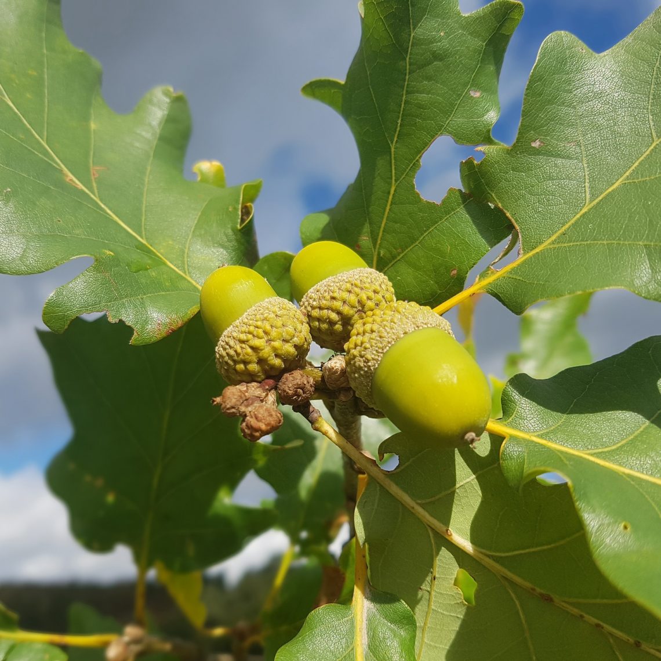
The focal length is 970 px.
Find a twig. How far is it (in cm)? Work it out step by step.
Location: (355, 438)
Edges: (347, 401), (352, 536)
Size in the image = √((352 - 347)² + (536 - 401)²) = 135 px
True size ≈ 2.1 cm
Depth = focal length · true size / size in the image = 970 · 2.1 / 135 = 15.1 cm
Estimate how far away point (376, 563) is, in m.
0.14
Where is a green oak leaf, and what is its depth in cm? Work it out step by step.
Location: (149, 447)
Edges: (93, 322), (202, 566)
Size in the image = √((202 - 93)² + (566 - 322)²) = 267 px
True size ≈ 5.3 cm
Depth = focal length · true size / size in the image = 970 · 5.3 / 267 = 19.3 cm
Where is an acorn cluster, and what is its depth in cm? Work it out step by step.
Location: (353, 326)
Edges: (202, 293), (490, 398)
Size in the image = √((490 - 202)² + (398 - 293)²) = 307 px
True size ≈ 4.2 cm
Depth = focal length · true size / size in the image = 970 · 4.2 / 307 = 13.3 cm
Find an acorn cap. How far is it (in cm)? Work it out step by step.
Location: (382, 339)
Edges: (348, 376), (418, 306)
Size in the image = √((418 - 348)² + (376 - 306)²) = 99 px
True size ≈ 1.3 cm
Depth = focal length · true size / size in the image = 970 · 1.3 / 99 = 12.7 cm
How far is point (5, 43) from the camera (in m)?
0.16
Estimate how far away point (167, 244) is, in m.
0.16
